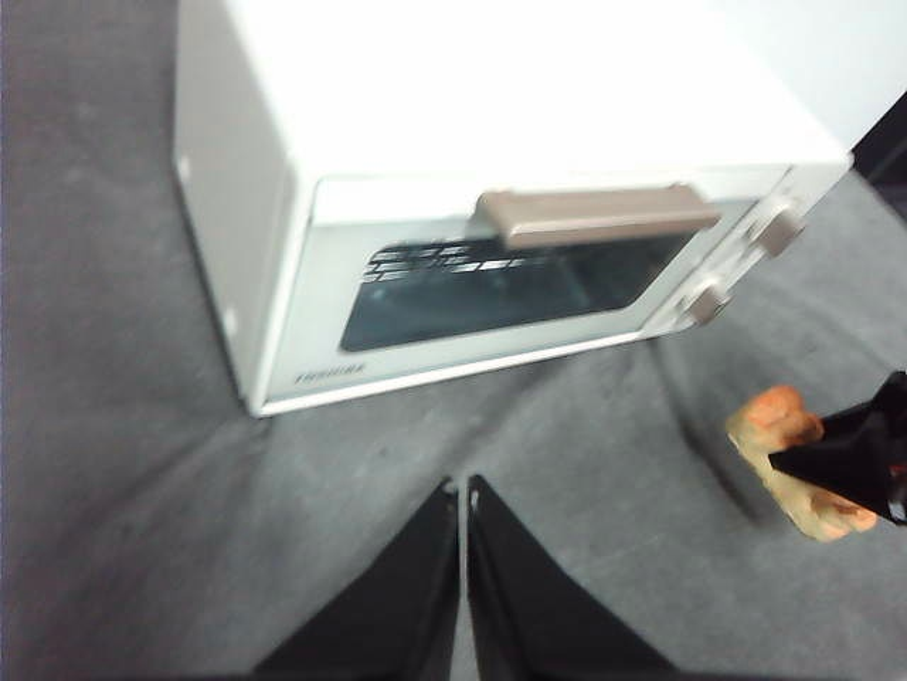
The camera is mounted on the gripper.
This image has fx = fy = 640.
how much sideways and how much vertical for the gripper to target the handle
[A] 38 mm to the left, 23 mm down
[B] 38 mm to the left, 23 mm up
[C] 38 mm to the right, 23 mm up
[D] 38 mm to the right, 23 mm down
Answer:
C
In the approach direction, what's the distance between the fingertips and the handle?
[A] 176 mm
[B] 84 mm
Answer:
A
